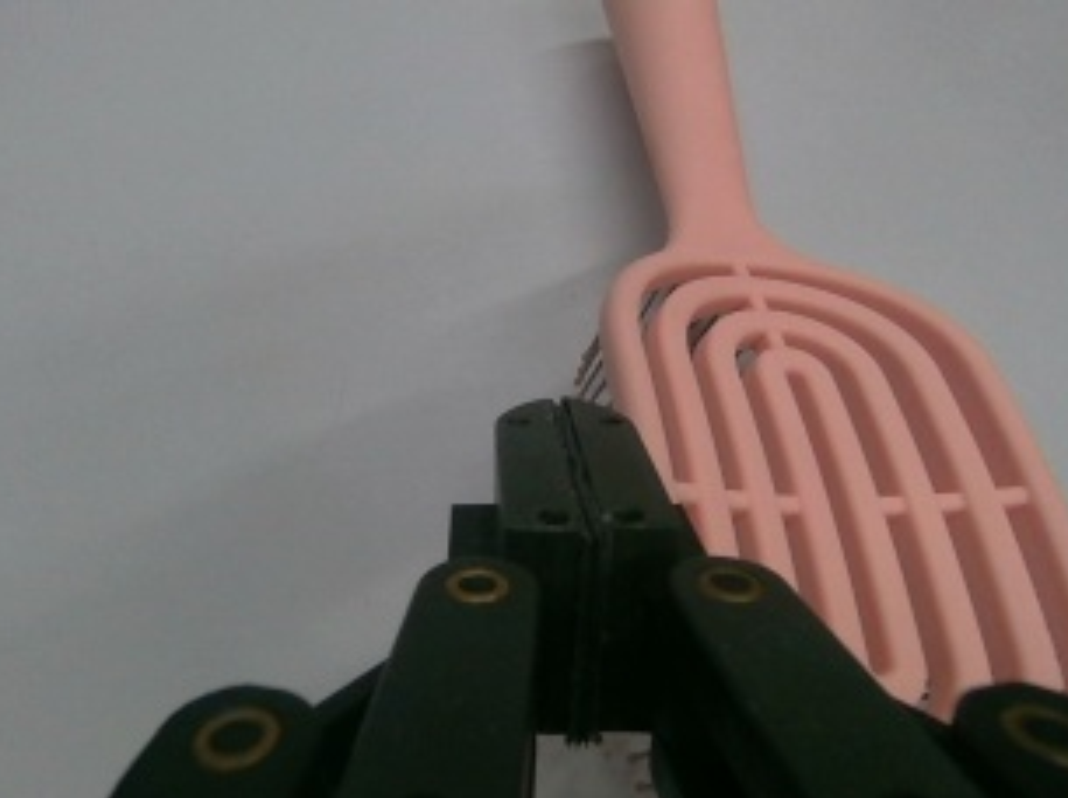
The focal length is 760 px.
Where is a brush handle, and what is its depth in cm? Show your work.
Position in the image: (670, 43)
Edges: (644, 132), (733, 112)
Apparent size = sqrt((733 - 644)^2 + (132 - 112)^2) = 91 px
Physical size: about 2.1 cm
Distance from the camera = focal length * physical size / apparent size = 760 * 2.1 / 91 = 17.5 cm
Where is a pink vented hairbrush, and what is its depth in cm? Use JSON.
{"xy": [817, 407], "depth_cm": 11.8}
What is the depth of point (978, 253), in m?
0.194
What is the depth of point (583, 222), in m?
0.188
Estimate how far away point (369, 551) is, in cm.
14.4
